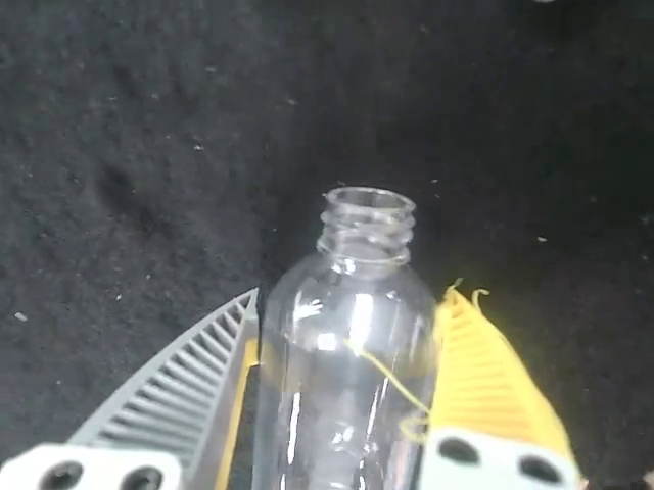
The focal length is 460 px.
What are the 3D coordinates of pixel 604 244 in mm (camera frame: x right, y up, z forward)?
(72, -1, 116)

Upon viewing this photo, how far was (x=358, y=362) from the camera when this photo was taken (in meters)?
0.106

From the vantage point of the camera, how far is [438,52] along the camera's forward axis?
0.353 feet

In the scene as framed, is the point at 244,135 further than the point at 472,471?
Yes

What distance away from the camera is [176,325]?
143 millimetres

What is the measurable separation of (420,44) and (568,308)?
0.256 feet

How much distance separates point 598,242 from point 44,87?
5.84 inches

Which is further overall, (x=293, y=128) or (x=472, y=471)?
(x=293, y=128)

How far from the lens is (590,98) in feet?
0.349

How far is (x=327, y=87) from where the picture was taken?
4.47 inches

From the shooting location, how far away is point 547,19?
102 mm

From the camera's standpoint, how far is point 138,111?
122 mm

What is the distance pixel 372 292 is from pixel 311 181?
34 mm

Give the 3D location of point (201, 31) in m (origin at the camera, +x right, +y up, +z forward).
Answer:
(-0.028, 0.050, 0.113)

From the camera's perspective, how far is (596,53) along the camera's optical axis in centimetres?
10.3

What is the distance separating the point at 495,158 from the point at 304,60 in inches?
2.05

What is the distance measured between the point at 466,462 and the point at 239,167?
8.6cm

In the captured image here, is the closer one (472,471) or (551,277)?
(472,471)

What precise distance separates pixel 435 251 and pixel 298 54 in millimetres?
61

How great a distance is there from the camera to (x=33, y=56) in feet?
0.399

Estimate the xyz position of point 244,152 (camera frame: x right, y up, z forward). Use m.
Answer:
(-0.019, 0.023, 0.122)
